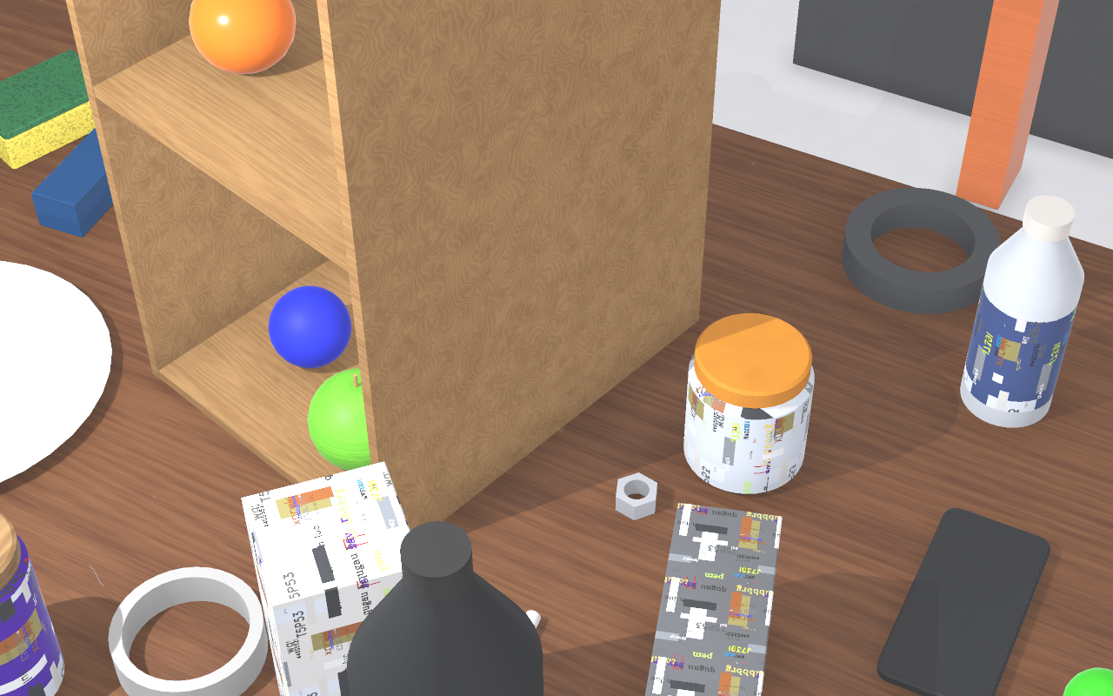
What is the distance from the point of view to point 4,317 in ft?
4.257

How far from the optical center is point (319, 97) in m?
1.075

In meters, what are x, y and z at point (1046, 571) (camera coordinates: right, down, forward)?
(0.308, 0.140, 1.137)

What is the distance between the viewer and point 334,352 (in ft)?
4.044

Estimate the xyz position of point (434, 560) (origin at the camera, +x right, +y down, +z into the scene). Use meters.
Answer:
(-0.051, 0.088, 0.752)

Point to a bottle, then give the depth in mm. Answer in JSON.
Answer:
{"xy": [1024, 318], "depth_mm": 1154}

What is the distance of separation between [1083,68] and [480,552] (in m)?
1.944

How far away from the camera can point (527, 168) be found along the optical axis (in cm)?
104.1

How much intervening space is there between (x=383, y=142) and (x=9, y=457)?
41.8cm

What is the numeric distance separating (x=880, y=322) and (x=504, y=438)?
30.3 centimetres

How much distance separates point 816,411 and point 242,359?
400 millimetres

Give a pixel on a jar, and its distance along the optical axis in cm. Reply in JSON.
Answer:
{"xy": [749, 403], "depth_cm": 112.1}

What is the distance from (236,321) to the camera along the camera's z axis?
1290 millimetres

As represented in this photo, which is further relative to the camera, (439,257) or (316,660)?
(439,257)

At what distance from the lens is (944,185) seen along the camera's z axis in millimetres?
2839

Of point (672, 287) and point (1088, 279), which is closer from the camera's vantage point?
point (672, 287)

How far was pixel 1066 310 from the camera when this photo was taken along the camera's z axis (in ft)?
3.783

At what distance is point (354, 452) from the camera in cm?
115.2
